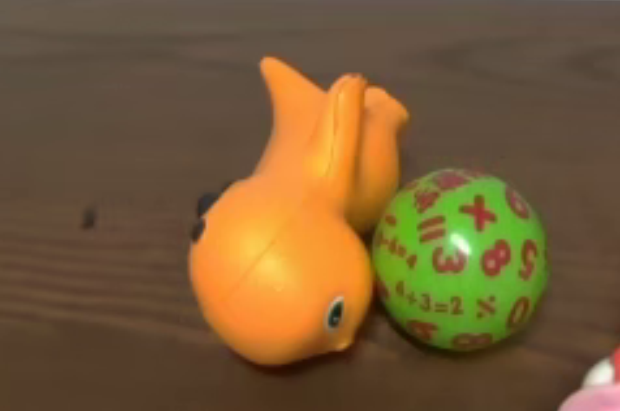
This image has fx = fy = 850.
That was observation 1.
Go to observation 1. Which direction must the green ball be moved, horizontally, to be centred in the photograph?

Left.

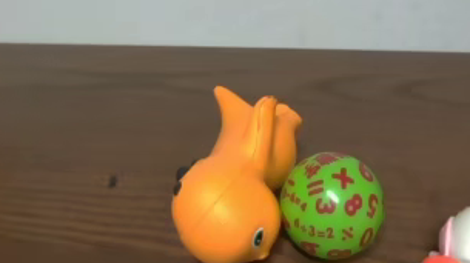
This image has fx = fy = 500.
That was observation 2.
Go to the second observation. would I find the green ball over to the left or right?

Right.

